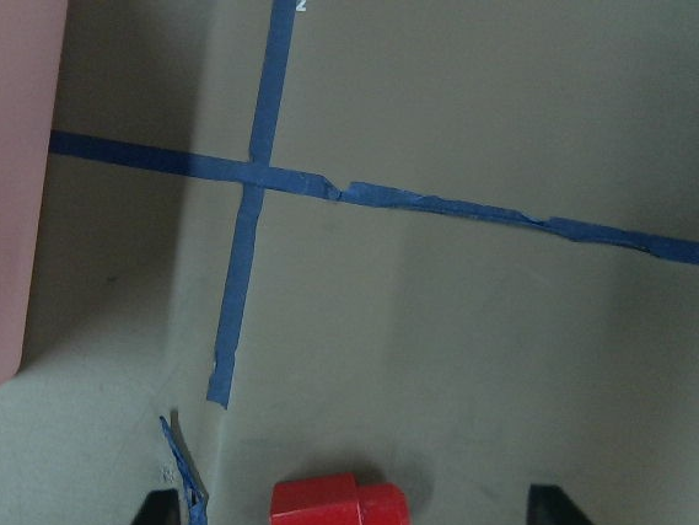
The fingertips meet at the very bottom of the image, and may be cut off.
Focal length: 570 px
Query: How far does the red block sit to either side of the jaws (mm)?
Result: 4 millimeters to the left
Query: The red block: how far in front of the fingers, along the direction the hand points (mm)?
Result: 67 millimeters
